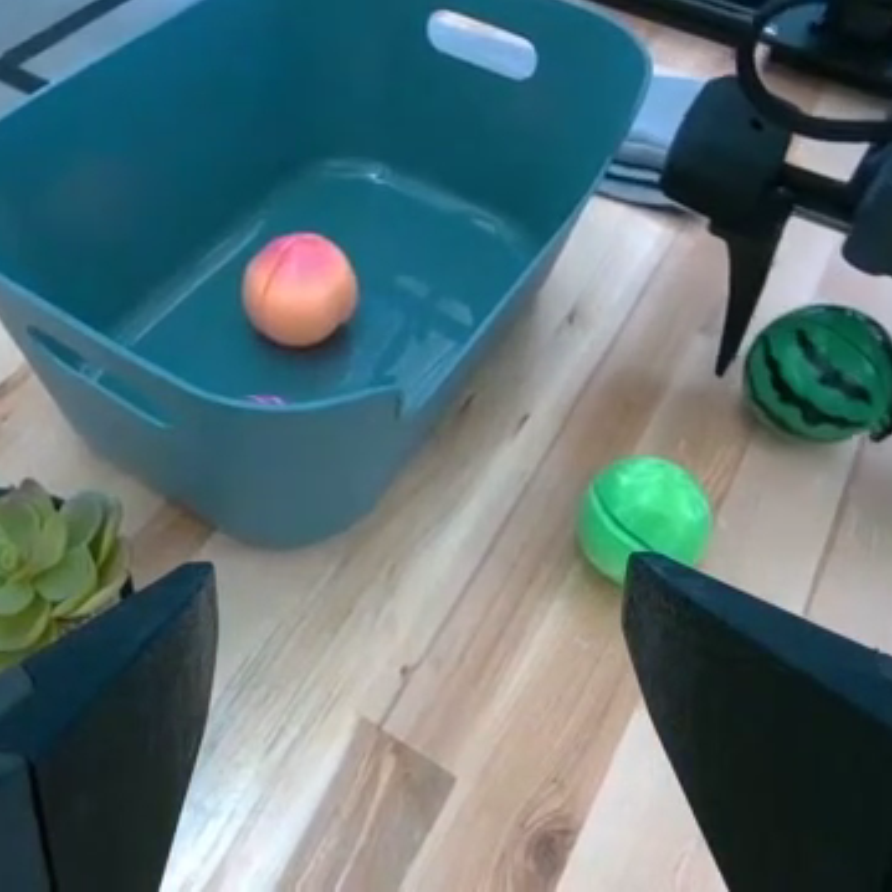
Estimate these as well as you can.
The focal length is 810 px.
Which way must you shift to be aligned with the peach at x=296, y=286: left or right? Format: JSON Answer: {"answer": "left"}
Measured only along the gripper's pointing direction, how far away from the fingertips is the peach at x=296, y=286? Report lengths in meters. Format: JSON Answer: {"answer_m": 0.273}
